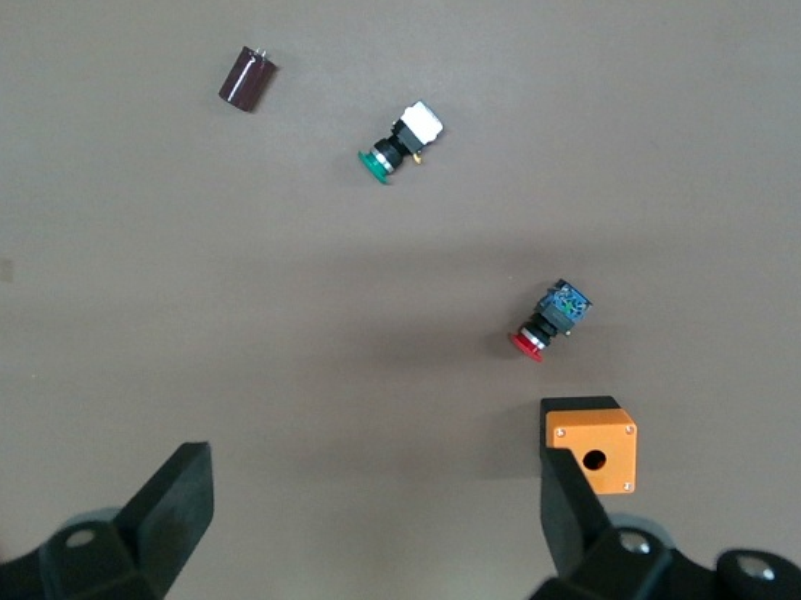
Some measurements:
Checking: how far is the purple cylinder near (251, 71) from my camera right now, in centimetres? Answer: 49.9 centimetres
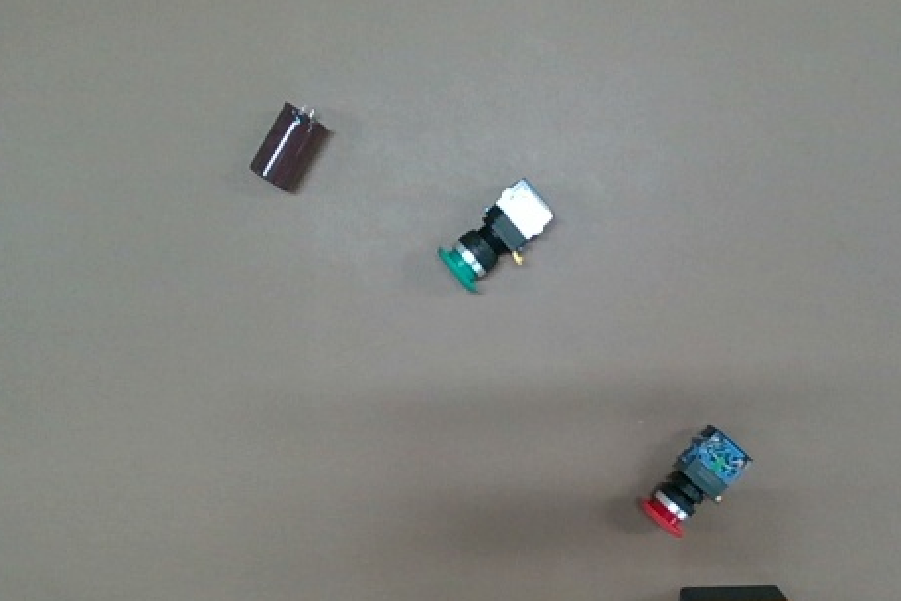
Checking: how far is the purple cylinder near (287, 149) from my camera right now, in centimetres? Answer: 50.3 centimetres
